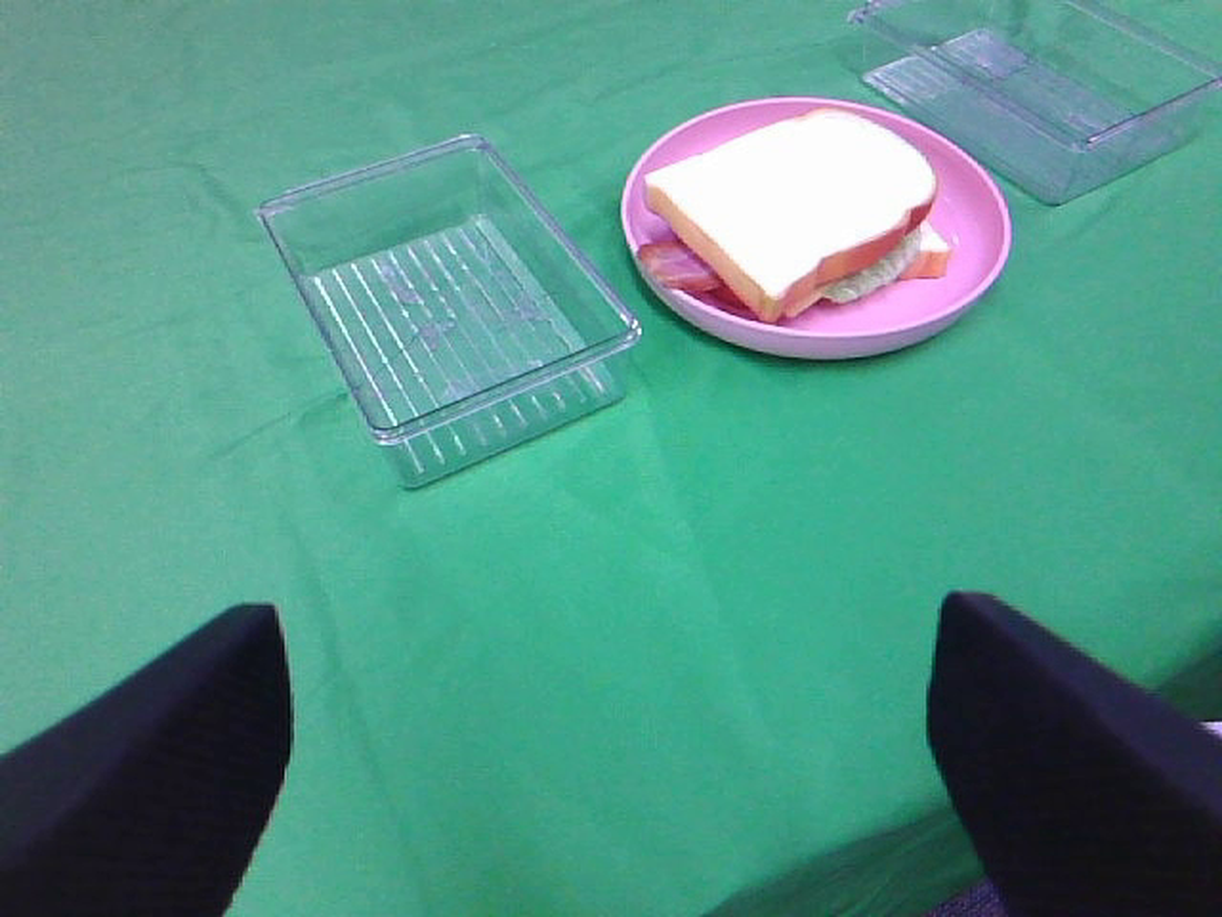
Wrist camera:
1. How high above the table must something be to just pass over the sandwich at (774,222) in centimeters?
Its top is 5.0 centimeters up.
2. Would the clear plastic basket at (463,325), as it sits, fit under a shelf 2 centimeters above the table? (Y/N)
N
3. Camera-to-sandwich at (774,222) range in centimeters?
48.9 centimeters.
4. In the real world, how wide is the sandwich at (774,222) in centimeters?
Looks like 16.4 centimeters.
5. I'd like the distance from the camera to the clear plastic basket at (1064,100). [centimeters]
Roughly 63.7 centimeters from the viewpoint.
